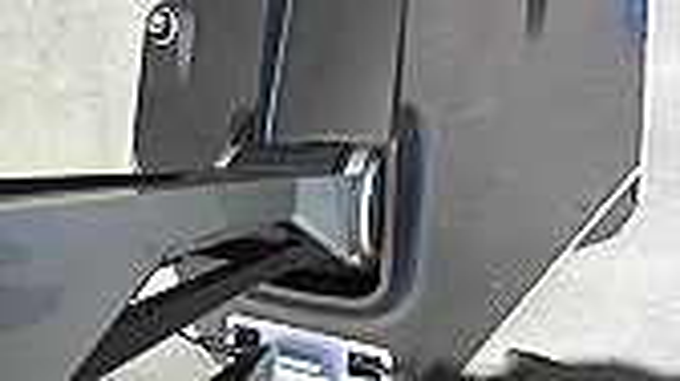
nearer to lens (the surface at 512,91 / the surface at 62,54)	The surface at 512,91.
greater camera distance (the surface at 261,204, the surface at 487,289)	The surface at 487,289.
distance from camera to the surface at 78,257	12.3 cm.
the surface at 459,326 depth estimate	36.6 cm.
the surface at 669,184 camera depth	54.7 cm.
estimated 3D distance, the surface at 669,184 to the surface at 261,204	63.5 cm.
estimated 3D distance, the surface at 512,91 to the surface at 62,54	117.8 cm.
